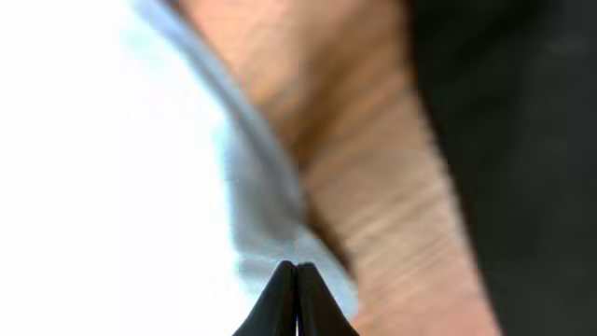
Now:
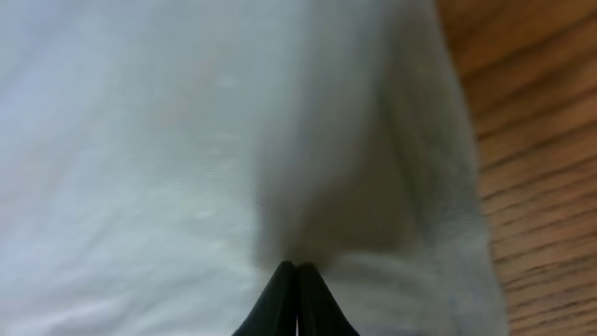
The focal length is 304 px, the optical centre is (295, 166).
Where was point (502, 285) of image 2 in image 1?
[350, 256]
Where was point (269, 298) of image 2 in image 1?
on the gripper
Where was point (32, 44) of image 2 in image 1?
out of view
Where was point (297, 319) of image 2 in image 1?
on the gripper
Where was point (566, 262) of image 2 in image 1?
[385, 229]
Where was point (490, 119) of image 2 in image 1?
[290, 135]
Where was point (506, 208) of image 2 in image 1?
[329, 198]
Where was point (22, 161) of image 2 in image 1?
out of view
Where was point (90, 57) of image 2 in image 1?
out of view
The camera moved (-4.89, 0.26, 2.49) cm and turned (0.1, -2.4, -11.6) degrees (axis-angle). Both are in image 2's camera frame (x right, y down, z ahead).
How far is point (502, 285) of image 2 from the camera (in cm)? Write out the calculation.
Same point in image 1: (350, 256)
Lens distortion: small
Without the rotation = (350, 256) rotated by (-0.1, 2.4, 11.6) degrees = (344, 268)
Parallax in x = 344 − 502 = -158 px
Pixels from centre = 344 − 295 = 49 px
Depth = (focal length × move right − pixels from centre × move ahead) ÷ parallax = (304 × (-4.89) − 49 × 2.49) ÷ (-158) = (-1486.56 − 122.01) ÷ (-158) = -1608.57 ÷ (-158) = 10.2 cm
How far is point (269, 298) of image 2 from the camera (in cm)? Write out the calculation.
Same point in image 1: it moves with the camera, so can't triangulate
Estimated depth ≈ 6.8 cm
